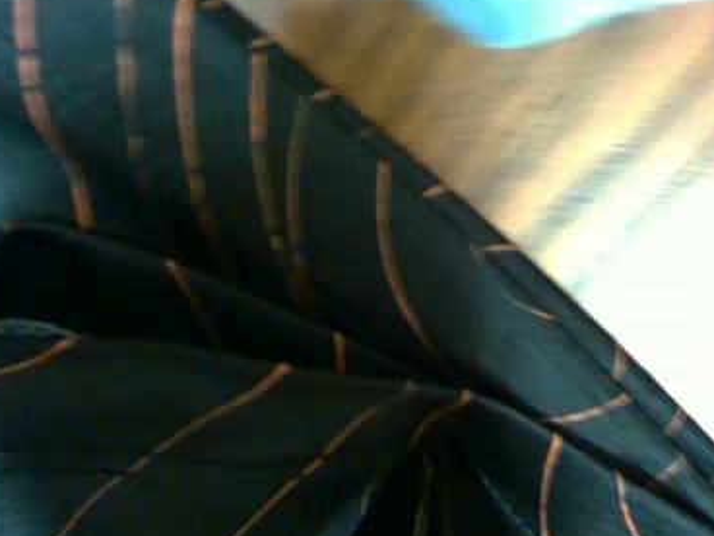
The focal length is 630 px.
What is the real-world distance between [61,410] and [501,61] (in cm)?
7.7

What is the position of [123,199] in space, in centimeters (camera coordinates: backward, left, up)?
(-8.6, 3.0, 0.9)

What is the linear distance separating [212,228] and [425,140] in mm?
31

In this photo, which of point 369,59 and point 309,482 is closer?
point 369,59

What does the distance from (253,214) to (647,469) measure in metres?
0.071

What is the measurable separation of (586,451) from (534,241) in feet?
0.117

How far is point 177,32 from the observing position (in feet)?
0.251

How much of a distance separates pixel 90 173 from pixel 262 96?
0.082 feet

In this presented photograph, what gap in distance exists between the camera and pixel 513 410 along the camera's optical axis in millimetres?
92

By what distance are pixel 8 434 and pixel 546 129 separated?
8.6 centimetres

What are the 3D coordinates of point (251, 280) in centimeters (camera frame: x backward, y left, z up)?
(-9.0, 1.4, -0.2)

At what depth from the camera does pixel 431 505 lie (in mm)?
76

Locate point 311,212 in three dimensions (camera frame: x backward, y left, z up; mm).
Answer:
(-84, 6, 7)

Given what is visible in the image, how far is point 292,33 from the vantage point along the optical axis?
75mm

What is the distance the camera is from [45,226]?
0.087m

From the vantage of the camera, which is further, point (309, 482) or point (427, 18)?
point (309, 482)

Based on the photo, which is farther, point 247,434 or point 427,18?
point 247,434

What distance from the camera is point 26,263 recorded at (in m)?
0.089

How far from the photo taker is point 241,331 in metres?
0.090

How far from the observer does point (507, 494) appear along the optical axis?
0.097 metres

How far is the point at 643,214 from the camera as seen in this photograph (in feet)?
0.263
